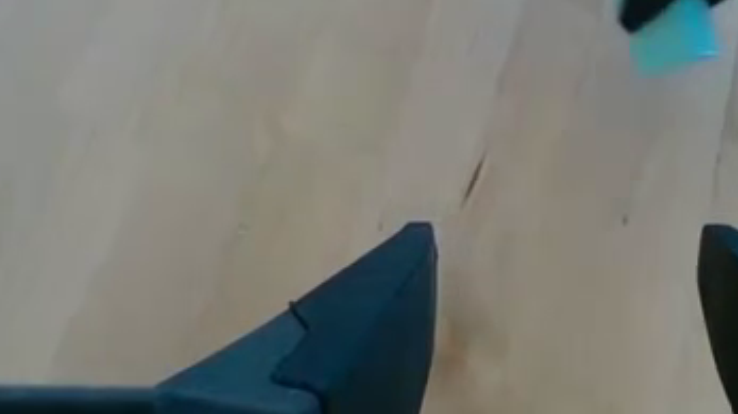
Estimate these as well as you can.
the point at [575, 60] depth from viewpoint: 0.376 m
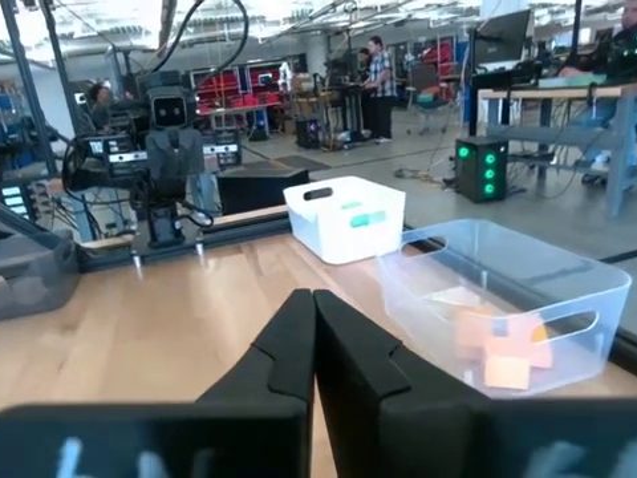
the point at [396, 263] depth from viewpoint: 0.507 m
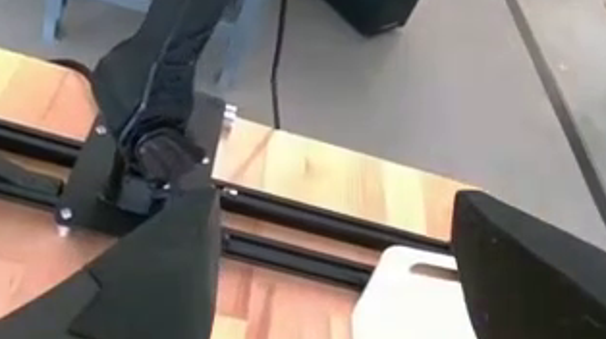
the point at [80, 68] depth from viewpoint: 0.673 m
